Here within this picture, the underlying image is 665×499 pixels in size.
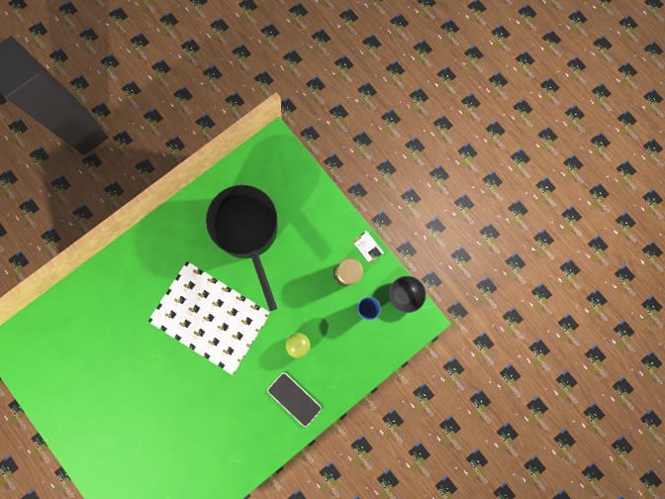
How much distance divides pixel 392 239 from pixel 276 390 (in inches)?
38.80

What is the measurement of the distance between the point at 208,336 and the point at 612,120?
210.1 centimetres

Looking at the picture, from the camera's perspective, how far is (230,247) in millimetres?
1307

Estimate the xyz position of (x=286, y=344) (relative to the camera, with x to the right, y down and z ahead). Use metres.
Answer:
(-0.134, 0.270, 1.247)

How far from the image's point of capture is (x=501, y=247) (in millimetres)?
2068

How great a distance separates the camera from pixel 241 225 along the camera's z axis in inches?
51.93

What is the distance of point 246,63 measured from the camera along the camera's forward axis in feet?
6.788

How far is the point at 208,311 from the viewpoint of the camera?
127.9 centimetres

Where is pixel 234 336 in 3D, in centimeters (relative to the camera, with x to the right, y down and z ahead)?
(-29.3, 25.6, 127.8)

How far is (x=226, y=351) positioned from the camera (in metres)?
1.269

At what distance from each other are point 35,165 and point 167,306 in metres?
1.217

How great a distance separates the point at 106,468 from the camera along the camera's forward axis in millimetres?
1194

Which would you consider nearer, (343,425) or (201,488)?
(201,488)

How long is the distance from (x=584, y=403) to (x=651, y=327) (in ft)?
1.512

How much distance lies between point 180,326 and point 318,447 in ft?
3.102

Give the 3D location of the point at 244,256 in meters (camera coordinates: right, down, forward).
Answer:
(-0.256, 0.022, 1.256)

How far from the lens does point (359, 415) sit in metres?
1.908

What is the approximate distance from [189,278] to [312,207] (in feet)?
1.409

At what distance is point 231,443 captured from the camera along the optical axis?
1.238 m
